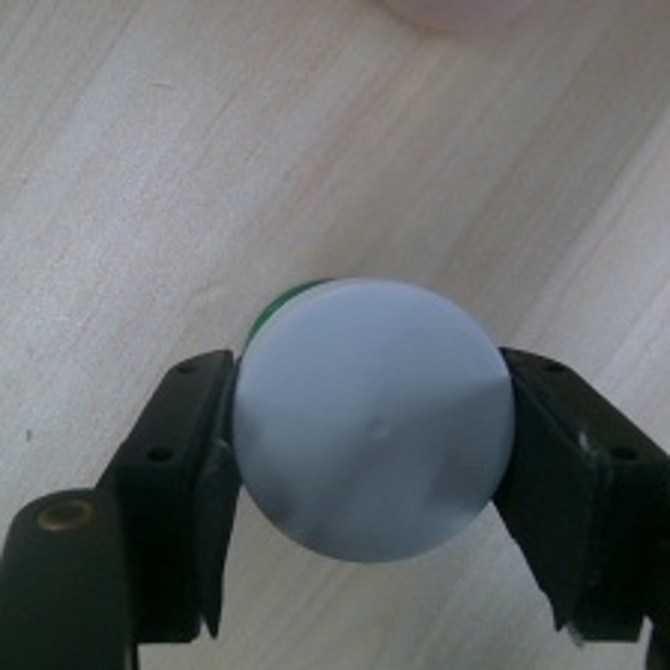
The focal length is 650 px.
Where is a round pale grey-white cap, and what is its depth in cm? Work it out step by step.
Location: (375, 390)
Edges: (234, 420), (512, 420)
Apparent size = 512 - 234 = 278 px
Actual size ≈ 3.9 cm
Depth = focal length · actual size / apparent size = 650 · 3.9 / 278 = 9.1 cm
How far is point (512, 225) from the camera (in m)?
0.145
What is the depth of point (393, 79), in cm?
13.8
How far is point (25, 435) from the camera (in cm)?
14.1
